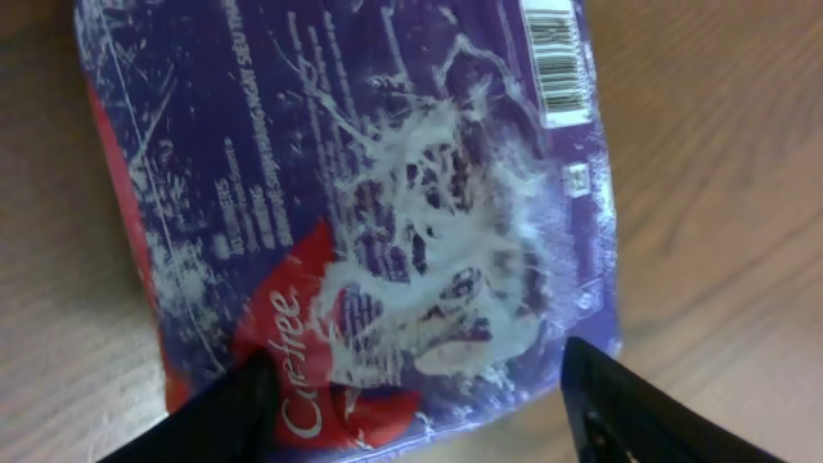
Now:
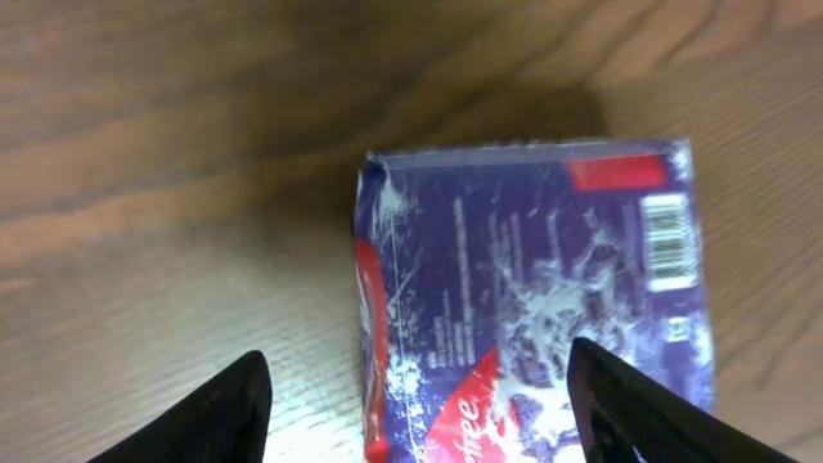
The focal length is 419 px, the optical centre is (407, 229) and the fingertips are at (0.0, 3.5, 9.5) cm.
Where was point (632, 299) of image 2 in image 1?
[525, 134]
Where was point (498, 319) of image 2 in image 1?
[324, 177]
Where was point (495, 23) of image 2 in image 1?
out of view
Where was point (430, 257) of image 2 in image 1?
[188, 85]
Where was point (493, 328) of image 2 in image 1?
[317, 191]
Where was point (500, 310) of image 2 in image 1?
[326, 163]
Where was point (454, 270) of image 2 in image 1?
[237, 104]
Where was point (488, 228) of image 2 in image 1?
[287, 33]
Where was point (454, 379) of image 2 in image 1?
[260, 269]
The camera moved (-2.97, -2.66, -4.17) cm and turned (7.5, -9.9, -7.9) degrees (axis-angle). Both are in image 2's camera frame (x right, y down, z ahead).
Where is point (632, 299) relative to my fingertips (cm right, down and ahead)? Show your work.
In image 1: (525, 134)
Lens distortion: small
With the camera's turn undone = (525, 134) rotated by (-7.5, 9.9, 7.9) degrees = (614, 209)
Parallax in y = 209 - 299 = -90 px
Pixels from centre = 209 - 229 = -20 px
Depth = (focal length * move down - pixels from centre * move ahead) / parallax = (419 * (-2.66) - (-20) * (-4.17)) / (-90) = (-1114.54 - 83.4) / (-90) = -1197.94 / (-90) = 13.3 cm
Right of the camera = (x - centre x) * depth / focal length = (632 - 407) * 13.3 / 419 = 7.1 cm
Down from the camera = (y - centre y) * depth / focal length = (299 - 229) * 13.3 / 419 = 2.2 cm
From the fingertips = (right, down, depth) - fingertips = (7.1, 2.2, 13.3) - (0.0, 3.5, 9.5) = (7.1, -1.3, 3.8) cm
Would the fingertips close on that exact spot? no
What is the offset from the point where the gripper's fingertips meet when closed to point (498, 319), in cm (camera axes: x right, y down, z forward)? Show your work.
In image 1: (324, 177)
Lens distortion: small
With the camera's turn undone = (324, 177) rotated by (-7.5, 9.9, 7.9) degrees = (402, 227)
Parallax in x = 402 - 498 = -96 px
Pixels from centre = 402 - 407 = -5 px
Depth = (focal length * move right - pixels from centre * move ahead) / parallax = (419 * (-2.97) - (-5) * (-4.17)) / (-96) = (-1244.43 - 20.85) / (-96) = -1265.28 / (-96) = 13.2 cm
Right of the camera = (x - centre x) * depth / focal length = (498 - 407) * 13.2 / 419 = 2.9 cm
Down from the camera = (y - centre y) * depth / focal length = (319 - 229) * 13.2 / 419 = 2.8 cm
From the fingertips = (right, down, depth) - fingertips = (2.9, 2.8, 13.2) - (0.0, 3.5, 9.5) = (2.9, -0.7, 3.7) cm
Would the fingertips close on that exact spot? no
